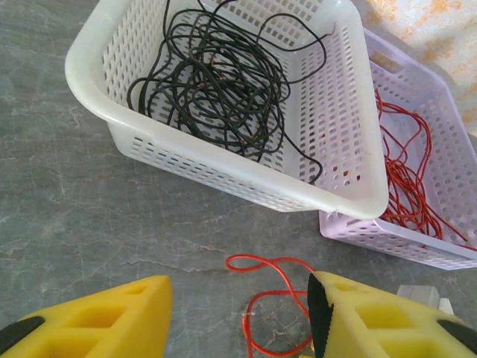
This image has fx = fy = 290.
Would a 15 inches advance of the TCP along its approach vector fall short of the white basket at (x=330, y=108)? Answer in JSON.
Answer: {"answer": false}
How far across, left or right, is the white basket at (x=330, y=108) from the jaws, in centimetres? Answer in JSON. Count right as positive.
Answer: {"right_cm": 10.8}
